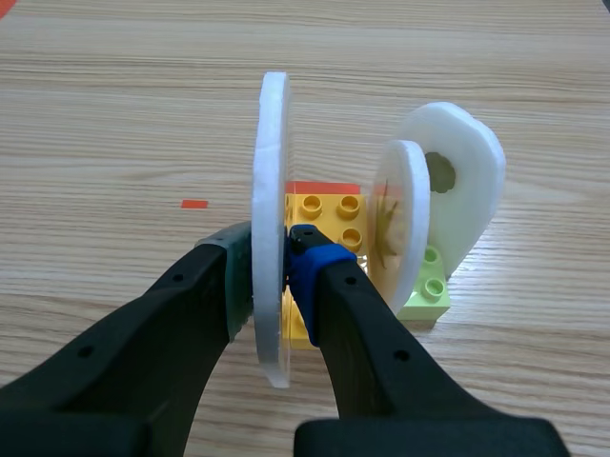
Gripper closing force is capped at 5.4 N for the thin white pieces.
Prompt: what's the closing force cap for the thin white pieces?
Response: 5.4 N

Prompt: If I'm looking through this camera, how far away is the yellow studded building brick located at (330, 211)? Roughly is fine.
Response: 19 cm

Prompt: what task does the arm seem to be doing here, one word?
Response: Assembly

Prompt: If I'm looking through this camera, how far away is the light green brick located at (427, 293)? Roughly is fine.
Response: 17 cm

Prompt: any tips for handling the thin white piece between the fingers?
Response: Grip it lightly on its flat faces so it doesn't bend or slip.

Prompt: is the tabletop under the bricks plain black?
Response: No, it's a light wood-grain surface.

